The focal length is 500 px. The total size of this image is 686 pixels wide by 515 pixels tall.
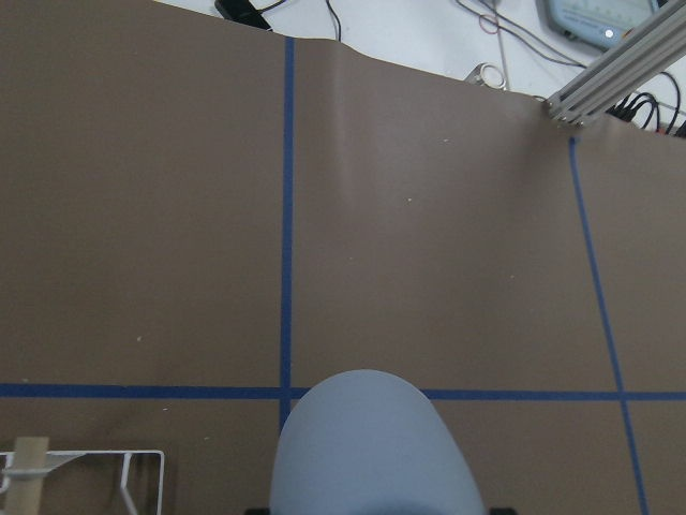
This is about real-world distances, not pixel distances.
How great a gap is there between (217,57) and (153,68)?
0.224ft

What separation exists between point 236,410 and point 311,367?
78 millimetres

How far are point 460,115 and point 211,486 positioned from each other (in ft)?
1.652

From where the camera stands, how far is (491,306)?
0.558 meters

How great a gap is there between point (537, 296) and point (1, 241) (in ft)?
1.780

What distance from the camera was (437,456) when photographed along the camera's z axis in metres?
0.154

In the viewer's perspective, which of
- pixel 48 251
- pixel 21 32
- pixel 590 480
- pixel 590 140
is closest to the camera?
pixel 48 251

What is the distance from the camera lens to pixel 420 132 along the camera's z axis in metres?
0.602

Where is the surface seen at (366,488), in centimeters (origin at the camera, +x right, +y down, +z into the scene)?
(0.6, 6.2, 13.5)

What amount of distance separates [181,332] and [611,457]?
1.573 ft

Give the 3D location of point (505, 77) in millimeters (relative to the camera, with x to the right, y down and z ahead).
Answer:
(271, -303, 830)

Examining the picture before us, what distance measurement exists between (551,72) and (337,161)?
0.554 m

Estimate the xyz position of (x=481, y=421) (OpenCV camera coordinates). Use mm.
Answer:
(142, 165, 509)

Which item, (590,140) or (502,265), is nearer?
(502,265)

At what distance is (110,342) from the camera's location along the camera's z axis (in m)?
0.413

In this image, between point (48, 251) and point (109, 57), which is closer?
point (48, 251)

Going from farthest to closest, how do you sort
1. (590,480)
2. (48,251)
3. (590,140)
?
(590,140)
(590,480)
(48,251)

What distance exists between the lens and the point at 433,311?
529 millimetres

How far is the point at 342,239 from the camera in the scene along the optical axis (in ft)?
1.703

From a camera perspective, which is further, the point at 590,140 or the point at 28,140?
the point at 590,140

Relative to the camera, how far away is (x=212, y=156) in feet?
1.633

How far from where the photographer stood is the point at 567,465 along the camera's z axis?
1.730 ft

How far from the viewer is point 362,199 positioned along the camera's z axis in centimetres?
54.4
